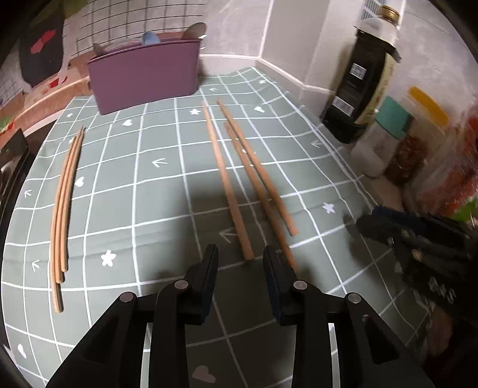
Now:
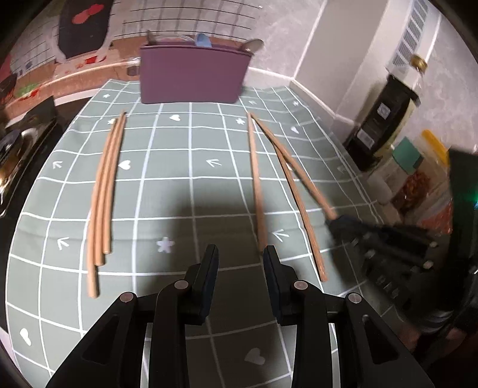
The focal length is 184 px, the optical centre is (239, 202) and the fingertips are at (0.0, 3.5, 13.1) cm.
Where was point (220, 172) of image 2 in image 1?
[166, 171]
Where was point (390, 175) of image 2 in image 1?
[378, 143]
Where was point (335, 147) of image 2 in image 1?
[307, 120]
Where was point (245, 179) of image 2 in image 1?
[194, 174]
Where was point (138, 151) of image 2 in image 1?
[91, 165]
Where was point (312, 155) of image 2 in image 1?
[279, 134]
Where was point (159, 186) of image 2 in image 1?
[107, 197]
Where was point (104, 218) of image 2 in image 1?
[60, 238]
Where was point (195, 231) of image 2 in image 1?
[135, 241]
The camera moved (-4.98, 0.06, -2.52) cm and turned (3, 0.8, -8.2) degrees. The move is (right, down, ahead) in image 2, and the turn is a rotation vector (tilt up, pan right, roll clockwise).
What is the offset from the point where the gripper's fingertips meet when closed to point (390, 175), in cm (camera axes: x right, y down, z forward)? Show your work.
In image 1: (378, 143)
Lens distortion: too large to triangulate
Depth by eye: about 21.5 cm
Right of the camera: about 23.9 cm
Down from the camera: about -4.2 cm
From the fingertips = (right, down, depth) - fingertips = (23.9, -4.2, 21.5) - (0.0, 3.5, 13.1) = (23.9, -7.7, 8.4) cm
Between the fingers? no
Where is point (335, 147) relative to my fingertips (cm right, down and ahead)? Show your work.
In image 1: (307, 120)
Lens distortion: too large to triangulate
Depth by eye: about 27.7 cm
Right of the camera: about 16.5 cm
Down from the camera: about -9.4 cm
From the fingertips = (right, down, depth) - fingertips = (16.5, -9.4, 27.7) - (0.0, 3.5, 13.1) = (16.5, -12.9, 14.6) cm
Between the fingers? no
